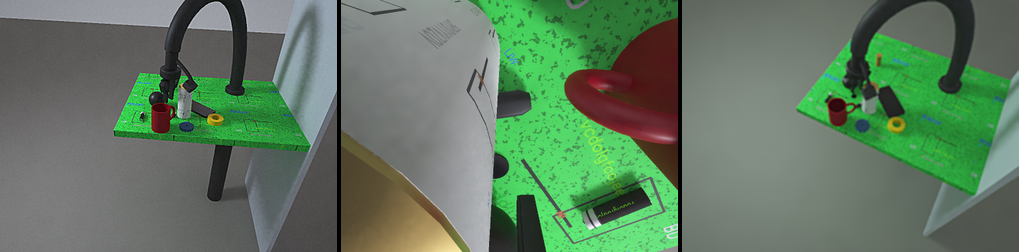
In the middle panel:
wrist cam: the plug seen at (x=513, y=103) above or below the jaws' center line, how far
Approximately 3.9 centimeters up.
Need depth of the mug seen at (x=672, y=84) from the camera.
Its depth is about 9.2 centimeters.
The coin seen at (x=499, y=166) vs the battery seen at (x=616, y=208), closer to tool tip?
The answer is the coin.
